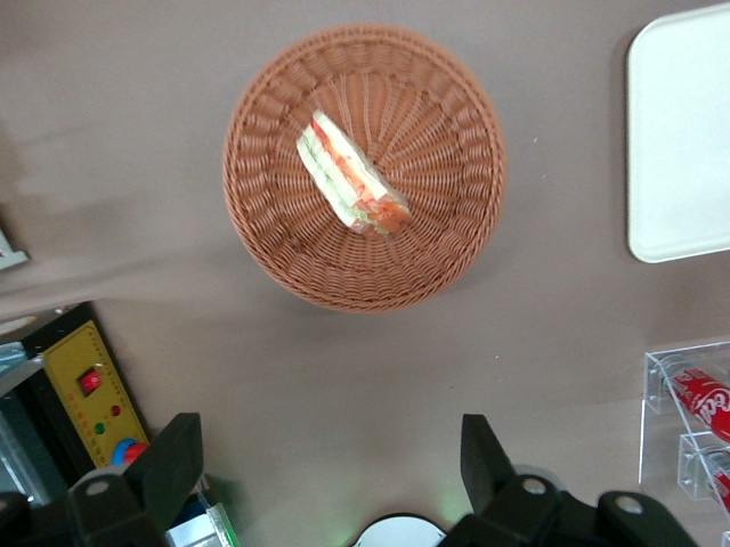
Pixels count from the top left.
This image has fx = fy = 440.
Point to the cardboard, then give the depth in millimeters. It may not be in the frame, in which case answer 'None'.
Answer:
None
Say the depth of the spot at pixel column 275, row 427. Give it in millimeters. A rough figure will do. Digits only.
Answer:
623
